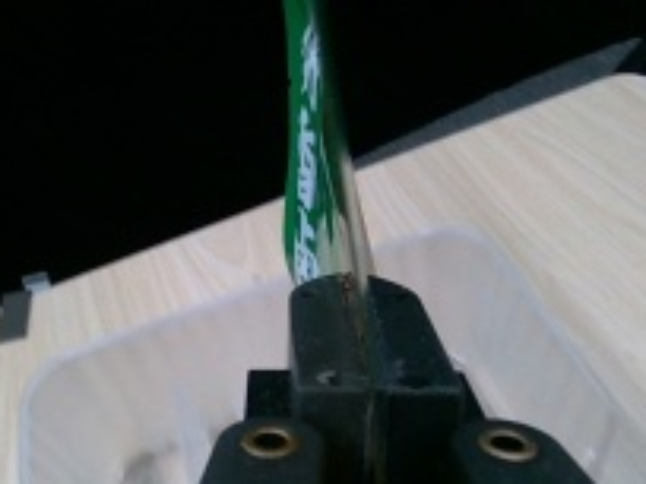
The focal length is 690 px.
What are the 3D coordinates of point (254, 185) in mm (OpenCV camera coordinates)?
(-115, -94, 1147)

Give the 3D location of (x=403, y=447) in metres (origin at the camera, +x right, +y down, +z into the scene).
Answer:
(0.009, 0.022, 0.074)

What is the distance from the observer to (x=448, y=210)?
1.621 feet

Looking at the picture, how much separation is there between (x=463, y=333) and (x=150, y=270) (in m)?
0.228

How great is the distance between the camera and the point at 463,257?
0.356 metres

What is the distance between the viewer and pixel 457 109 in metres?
1.305

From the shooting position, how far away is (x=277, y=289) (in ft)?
1.124

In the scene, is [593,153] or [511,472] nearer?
[511,472]

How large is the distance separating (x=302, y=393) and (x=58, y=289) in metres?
0.453

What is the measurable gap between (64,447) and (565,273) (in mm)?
310

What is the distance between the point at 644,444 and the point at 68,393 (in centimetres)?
29.0

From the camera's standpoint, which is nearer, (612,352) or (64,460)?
(64,460)

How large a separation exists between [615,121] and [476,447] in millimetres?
523

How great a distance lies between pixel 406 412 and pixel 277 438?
0.046 ft

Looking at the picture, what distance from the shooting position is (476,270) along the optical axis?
0.355 m

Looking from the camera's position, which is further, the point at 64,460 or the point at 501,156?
the point at 501,156

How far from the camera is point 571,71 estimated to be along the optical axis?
139.2 cm

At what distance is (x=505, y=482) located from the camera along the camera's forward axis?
0.064 meters

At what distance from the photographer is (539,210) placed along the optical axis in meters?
0.482

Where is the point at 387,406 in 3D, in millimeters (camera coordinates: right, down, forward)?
(7, 18, 73)

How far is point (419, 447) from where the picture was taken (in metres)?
0.074

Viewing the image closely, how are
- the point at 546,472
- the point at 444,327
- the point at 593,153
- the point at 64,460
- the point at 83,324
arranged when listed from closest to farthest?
the point at 546,472
the point at 64,460
the point at 444,327
the point at 83,324
the point at 593,153

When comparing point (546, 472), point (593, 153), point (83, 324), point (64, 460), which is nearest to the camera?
point (546, 472)
